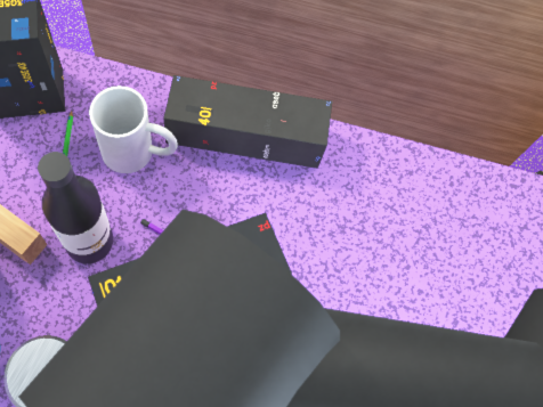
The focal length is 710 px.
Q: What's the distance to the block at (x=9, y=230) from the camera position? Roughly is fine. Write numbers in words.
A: eighty centimetres
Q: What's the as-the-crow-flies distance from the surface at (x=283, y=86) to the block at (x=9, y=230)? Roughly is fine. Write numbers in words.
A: seventy-seven centimetres
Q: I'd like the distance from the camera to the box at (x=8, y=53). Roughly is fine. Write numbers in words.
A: seventy-six centimetres
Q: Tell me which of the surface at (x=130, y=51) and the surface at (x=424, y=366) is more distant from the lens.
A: the surface at (x=130, y=51)
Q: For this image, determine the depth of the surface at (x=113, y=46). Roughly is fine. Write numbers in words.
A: one hundred forty-six centimetres
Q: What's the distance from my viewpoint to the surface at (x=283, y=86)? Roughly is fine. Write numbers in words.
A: one hundred forty-four centimetres
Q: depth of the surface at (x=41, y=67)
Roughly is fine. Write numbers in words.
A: eighty centimetres
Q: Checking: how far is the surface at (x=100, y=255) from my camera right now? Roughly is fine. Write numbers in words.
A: eighty-three centimetres
